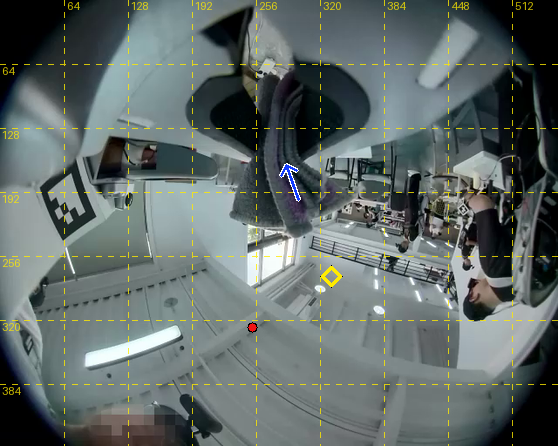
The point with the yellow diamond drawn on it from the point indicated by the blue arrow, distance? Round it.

733 centimetres

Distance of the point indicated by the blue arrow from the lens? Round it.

7 centimetres

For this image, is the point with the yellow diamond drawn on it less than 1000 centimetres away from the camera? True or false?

True

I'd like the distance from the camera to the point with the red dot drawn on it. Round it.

148 centimetres

